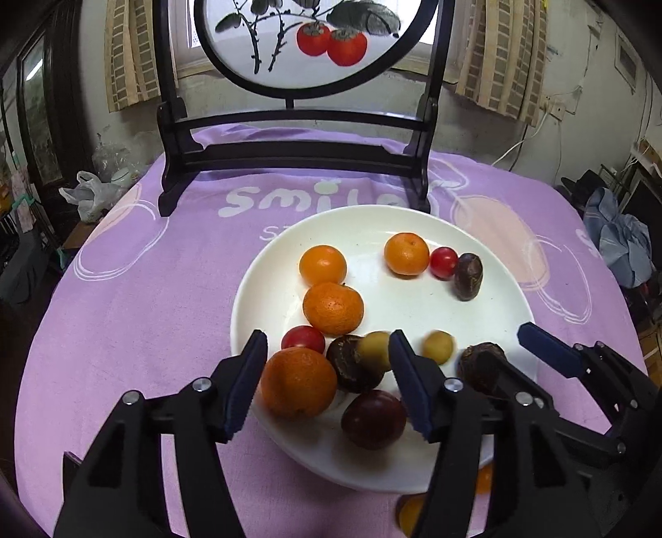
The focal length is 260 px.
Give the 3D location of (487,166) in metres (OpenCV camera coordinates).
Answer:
(0.315, -0.208, 0.395)

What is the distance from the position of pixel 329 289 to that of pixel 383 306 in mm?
65

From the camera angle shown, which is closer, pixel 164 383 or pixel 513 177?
pixel 164 383

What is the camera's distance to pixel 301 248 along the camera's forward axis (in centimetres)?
23.2

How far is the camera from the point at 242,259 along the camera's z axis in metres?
0.240

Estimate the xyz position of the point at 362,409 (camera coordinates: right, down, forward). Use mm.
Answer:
(20, 75, 126)

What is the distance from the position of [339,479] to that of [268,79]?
1.238 ft

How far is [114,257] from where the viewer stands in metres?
0.228

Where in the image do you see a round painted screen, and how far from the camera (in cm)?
(298, 153), 31.1 cm

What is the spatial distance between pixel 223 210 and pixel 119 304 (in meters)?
0.166

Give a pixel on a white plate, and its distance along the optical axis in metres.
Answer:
(413, 224), 0.255 metres

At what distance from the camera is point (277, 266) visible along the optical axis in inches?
8.45

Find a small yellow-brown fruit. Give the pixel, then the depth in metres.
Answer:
(374, 350), 0.138 metres

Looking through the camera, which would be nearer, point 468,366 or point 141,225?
point 468,366

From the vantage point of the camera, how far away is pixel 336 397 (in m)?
0.162

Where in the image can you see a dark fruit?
(347, 366)

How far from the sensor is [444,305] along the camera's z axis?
8.51 inches

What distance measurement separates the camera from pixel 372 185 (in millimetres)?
327

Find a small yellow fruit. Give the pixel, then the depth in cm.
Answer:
[438,347], 16.8 cm

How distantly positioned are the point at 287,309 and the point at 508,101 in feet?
2.884

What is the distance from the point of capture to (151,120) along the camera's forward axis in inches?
29.25

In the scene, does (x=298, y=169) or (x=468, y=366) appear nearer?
(x=468, y=366)
